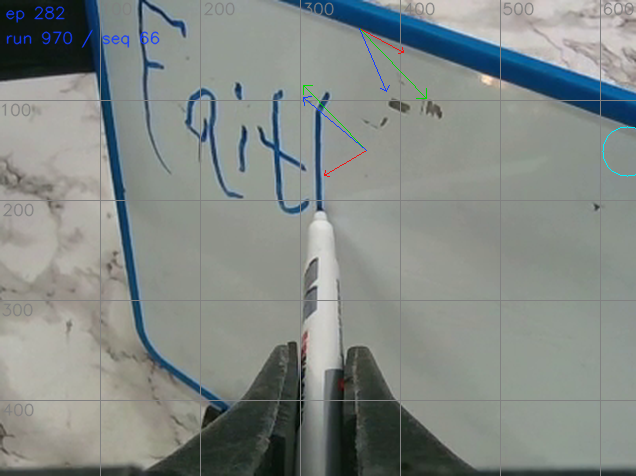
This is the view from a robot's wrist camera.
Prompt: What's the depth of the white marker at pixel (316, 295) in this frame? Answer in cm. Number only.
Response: 15.9

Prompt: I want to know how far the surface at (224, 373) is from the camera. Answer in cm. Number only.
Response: 29.4

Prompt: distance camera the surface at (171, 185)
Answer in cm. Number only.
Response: 24.8

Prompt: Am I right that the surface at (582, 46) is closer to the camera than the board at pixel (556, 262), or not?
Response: no

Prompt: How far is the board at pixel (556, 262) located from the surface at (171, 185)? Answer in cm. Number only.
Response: 15.2

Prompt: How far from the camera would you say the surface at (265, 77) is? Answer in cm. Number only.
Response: 19.3

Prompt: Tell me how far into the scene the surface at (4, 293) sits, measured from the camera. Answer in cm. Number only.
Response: 40.0

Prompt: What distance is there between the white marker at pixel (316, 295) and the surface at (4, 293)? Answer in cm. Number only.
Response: 31.2

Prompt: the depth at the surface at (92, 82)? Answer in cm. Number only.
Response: 50.9

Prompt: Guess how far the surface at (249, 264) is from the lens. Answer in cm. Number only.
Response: 24.3

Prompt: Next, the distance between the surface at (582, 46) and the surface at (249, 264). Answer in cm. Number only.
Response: 33.4

